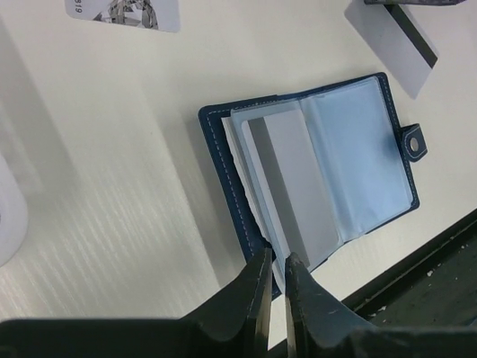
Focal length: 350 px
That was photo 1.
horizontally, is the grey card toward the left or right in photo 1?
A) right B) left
B)

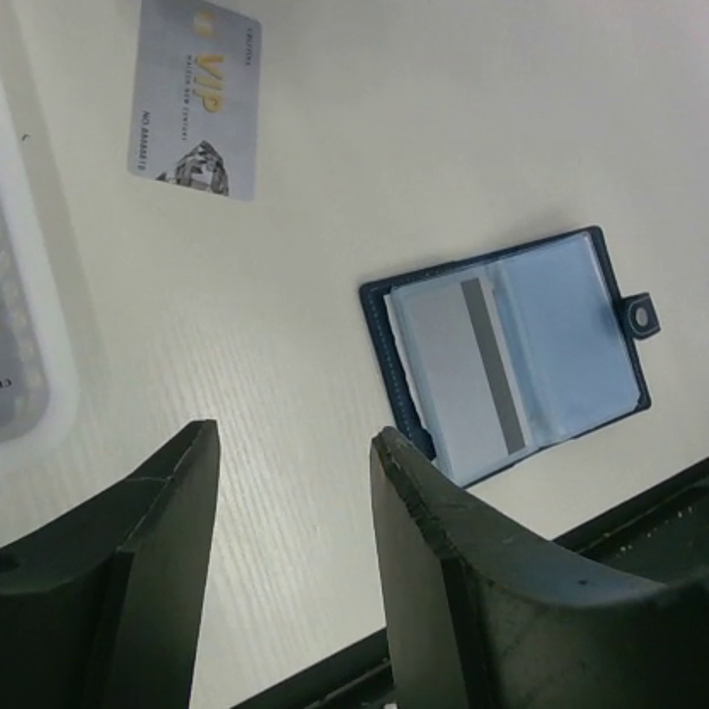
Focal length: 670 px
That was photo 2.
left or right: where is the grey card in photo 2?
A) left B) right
A)

